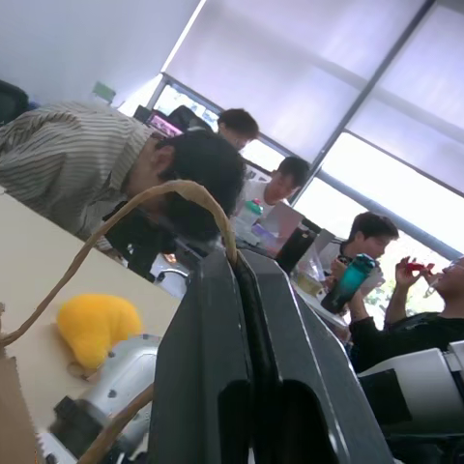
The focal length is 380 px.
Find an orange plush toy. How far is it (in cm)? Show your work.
Pixel: (94, 323)
Endpoints: (69, 344), (125, 299)
Size in the image = sqrt((125 - 69)^2 + (344 - 299)^2) = 72 px
Real size: about 8.7 cm
Distance = focal length * real size / size in the image = 380 * 8.7 / 72 = 45.9 cm
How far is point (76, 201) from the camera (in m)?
0.914
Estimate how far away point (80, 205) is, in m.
0.922
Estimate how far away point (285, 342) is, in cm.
6.2
